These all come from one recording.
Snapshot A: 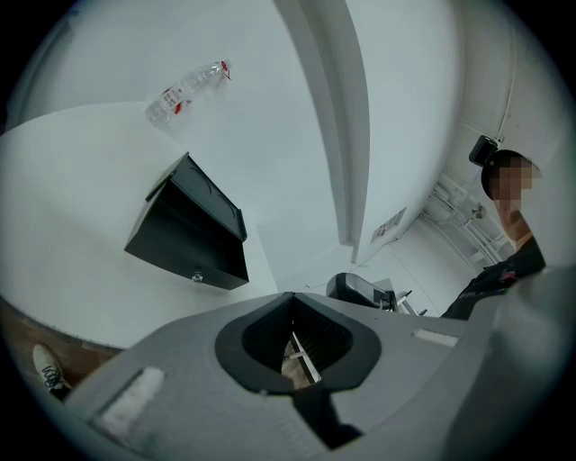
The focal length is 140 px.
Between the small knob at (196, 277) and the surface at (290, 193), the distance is 0.644 metres.
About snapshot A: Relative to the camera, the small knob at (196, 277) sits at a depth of 0.207 metres.
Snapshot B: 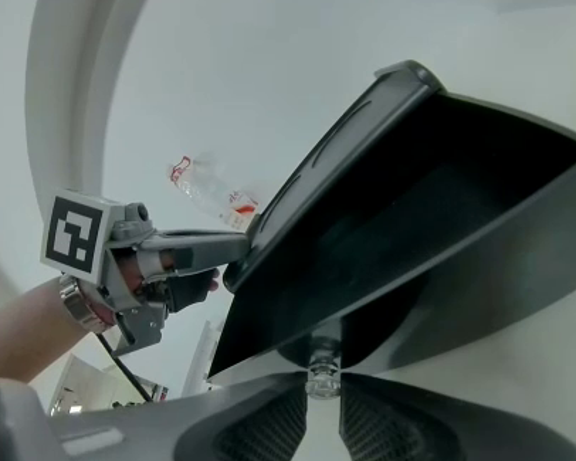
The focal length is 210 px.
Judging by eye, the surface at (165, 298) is 0.218 metres from the camera.
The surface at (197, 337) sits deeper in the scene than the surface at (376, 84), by 0.929 metres.
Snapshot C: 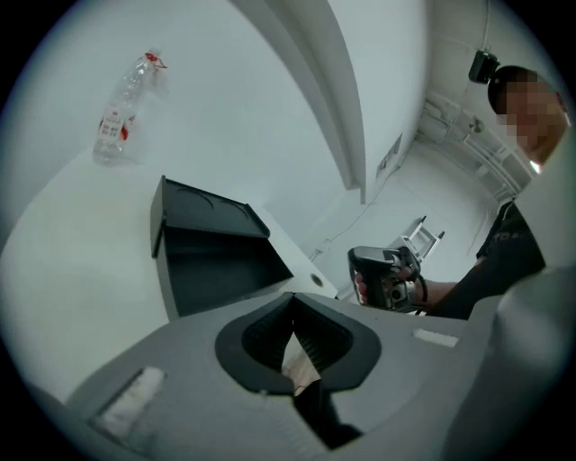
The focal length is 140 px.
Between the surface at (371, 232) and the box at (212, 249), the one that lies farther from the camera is the surface at (371, 232).
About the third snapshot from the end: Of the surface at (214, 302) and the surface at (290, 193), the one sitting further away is the surface at (290, 193).
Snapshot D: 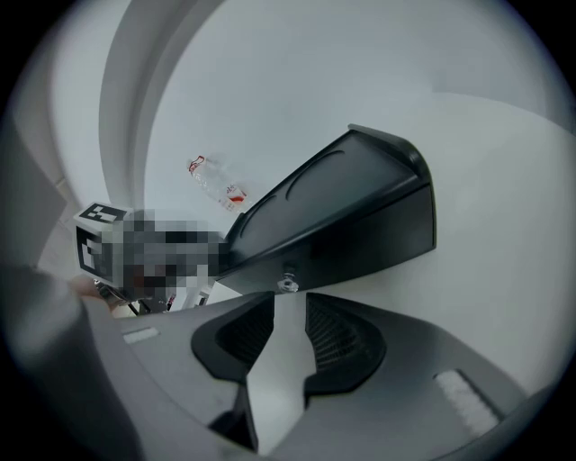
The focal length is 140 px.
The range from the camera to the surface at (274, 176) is 0.439 metres.
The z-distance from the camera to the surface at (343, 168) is 0.119 metres.
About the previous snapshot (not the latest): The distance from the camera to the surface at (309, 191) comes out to 1.003 metres.
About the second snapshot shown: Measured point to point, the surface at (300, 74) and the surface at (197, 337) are 1.282 metres apart.
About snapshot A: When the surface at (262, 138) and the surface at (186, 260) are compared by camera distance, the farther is the surface at (262, 138).
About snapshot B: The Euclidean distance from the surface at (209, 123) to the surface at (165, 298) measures 0.407 metres.
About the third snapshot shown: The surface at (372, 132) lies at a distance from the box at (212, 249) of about 0.998 metres.
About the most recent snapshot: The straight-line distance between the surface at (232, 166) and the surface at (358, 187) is 0.451 metres.
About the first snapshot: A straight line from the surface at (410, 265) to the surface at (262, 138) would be 2.432 metres long.
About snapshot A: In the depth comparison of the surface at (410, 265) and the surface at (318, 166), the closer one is the surface at (318, 166).
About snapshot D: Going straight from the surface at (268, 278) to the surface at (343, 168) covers 0.137 metres.
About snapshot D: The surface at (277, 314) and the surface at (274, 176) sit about 0.402 metres from each other.
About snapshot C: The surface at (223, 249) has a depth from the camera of 0.279 metres.
